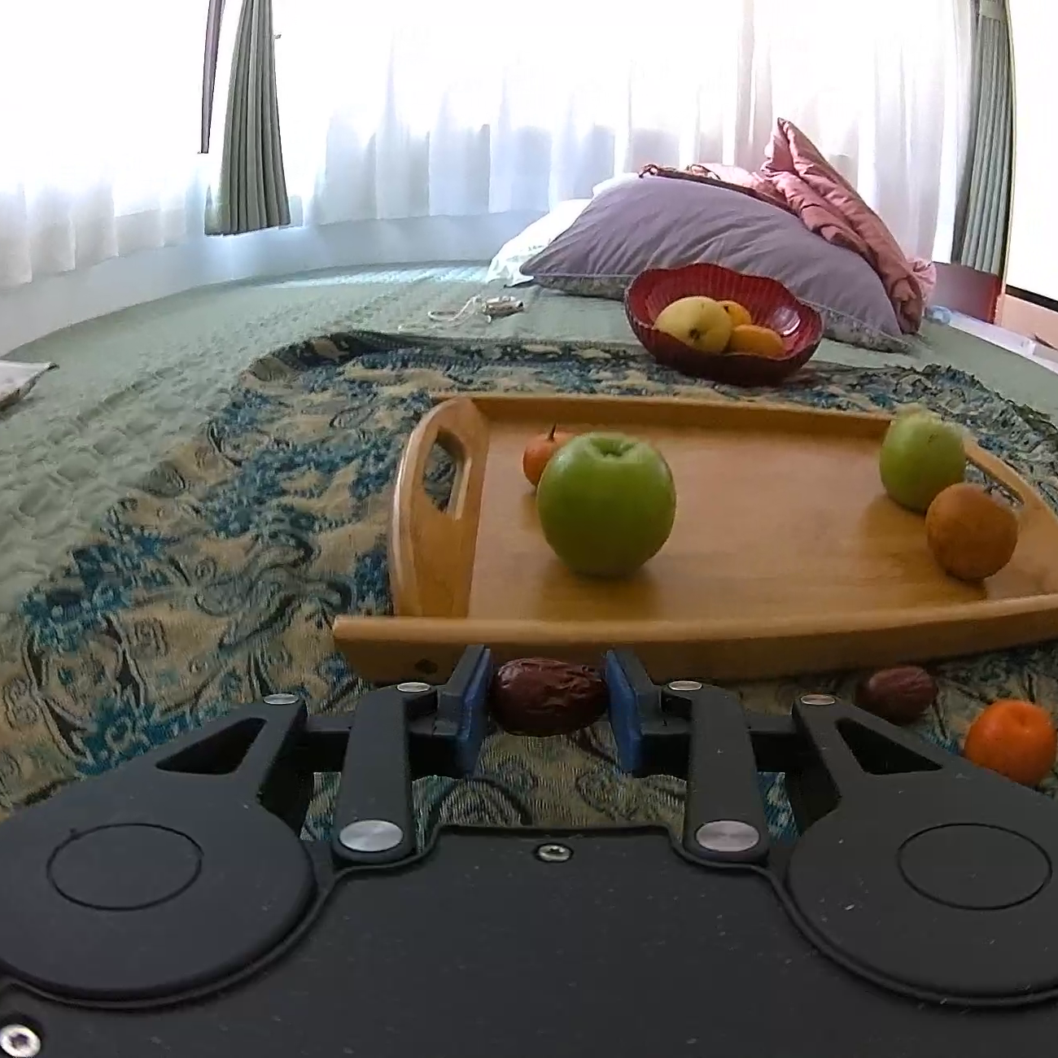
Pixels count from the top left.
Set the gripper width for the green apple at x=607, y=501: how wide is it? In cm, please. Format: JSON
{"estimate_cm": 5.6}
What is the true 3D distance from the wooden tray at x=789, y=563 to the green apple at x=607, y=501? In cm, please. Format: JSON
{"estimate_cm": 10.4}
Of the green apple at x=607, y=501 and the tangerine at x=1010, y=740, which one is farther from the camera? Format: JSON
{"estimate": "green apple"}
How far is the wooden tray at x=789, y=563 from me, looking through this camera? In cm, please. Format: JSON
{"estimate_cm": 27.2}
